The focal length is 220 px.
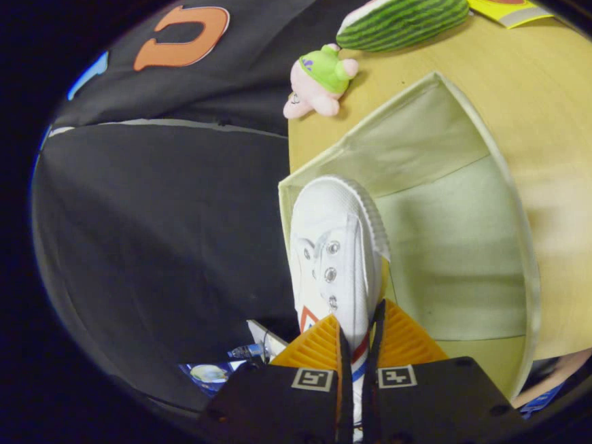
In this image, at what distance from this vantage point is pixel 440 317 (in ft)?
0.75

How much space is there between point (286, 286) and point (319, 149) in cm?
73.6

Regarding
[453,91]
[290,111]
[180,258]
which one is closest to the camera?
[453,91]

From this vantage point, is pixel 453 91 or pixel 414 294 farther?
pixel 414 294

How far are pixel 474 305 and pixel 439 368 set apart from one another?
0.734 ft

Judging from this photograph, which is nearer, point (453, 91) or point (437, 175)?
point (453, 91)

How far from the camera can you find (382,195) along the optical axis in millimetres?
306

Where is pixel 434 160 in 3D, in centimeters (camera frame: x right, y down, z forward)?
(14.4, -7.7, 19.1)

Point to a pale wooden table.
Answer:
[579, 175]

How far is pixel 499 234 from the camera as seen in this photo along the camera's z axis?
6.55 inches

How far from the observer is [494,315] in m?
0.16

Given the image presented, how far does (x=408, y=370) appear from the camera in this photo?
2.18 inches

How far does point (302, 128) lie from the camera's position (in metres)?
0.54

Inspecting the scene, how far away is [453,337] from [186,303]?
888 mm

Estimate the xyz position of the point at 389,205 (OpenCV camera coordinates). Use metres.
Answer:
(0.137, -0.028, 0.304)

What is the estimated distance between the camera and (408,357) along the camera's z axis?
6.8 cm

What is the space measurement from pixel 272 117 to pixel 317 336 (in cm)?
89.5

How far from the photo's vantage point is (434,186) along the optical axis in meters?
0.24
